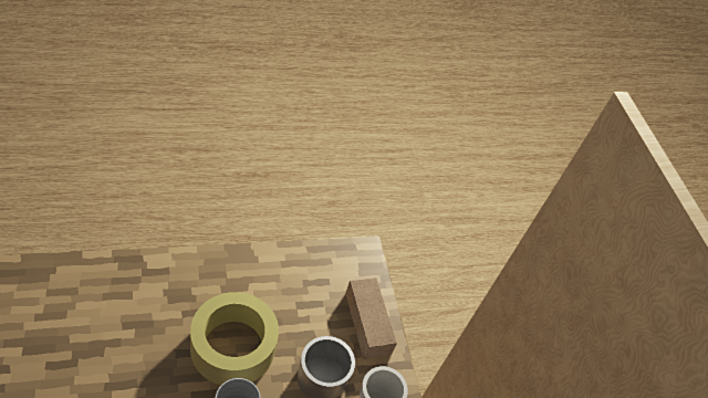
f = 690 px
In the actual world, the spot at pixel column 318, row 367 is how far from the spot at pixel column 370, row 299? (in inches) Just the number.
4.7

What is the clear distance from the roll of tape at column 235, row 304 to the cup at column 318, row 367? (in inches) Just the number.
1.4

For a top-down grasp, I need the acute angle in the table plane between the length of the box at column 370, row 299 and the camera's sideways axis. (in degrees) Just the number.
76

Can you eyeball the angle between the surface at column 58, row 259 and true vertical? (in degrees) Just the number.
90

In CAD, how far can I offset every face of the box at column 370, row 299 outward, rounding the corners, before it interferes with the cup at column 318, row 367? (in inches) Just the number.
1.2

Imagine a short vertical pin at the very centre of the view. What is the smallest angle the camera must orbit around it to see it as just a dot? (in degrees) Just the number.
41

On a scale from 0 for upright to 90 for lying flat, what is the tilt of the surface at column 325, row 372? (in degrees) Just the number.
90

